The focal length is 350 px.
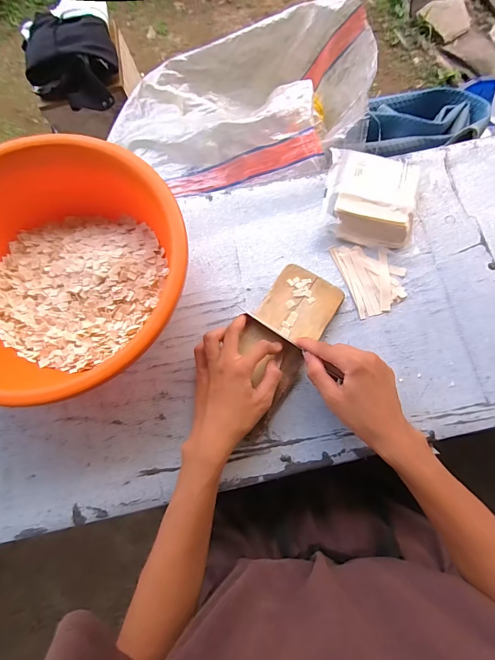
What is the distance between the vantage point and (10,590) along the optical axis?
3.499 ft

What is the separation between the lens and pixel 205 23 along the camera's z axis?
6.008 feet

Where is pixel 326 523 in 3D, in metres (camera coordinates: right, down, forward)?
(0.105, 0.255, 0.462)

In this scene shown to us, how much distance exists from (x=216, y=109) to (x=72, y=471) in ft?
2.055

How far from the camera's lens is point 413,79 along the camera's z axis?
1.583m

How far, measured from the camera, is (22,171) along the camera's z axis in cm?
51.6

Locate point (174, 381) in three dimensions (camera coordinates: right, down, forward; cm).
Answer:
(-9.5, 6.8, 46.1)

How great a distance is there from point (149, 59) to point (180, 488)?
2.124 m

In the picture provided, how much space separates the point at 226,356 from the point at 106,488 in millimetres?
220

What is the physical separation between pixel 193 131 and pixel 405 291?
439 millimetres

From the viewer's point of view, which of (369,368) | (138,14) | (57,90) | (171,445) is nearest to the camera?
(369,368)

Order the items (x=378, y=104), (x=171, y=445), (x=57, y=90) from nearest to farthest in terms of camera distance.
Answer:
1. (x=171, y=445)
2. (x=378, y=104)
3. (x=57, y=90)

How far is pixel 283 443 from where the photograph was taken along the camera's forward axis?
0.433 m

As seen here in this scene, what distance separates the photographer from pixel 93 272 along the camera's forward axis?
456 mm

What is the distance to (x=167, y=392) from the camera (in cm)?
45.8

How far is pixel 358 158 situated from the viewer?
0.487 metres

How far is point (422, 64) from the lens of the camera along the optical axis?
1.588 metres

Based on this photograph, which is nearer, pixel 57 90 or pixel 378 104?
pixel 378 104

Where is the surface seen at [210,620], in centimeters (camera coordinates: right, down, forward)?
(-3.0, 23.5, 28.6)

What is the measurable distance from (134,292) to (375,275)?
32.3cm

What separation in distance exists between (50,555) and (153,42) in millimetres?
2311

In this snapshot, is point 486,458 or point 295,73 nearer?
point 295,73

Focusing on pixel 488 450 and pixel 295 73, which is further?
pixel 488 450
